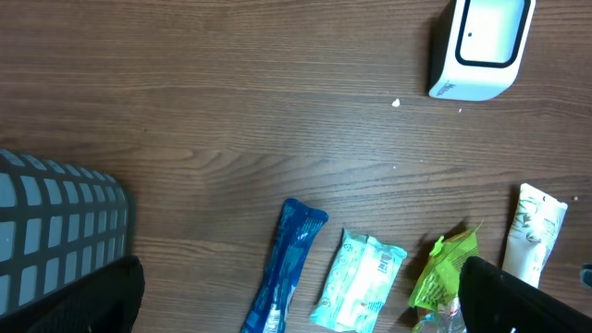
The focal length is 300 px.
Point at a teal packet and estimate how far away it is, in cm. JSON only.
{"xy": [366, 264], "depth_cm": 37.5}
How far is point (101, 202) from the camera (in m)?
0.312
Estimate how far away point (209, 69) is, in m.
0.425
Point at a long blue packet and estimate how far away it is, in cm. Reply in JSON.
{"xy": [302, 220], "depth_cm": 37.8}
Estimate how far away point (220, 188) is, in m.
0.414
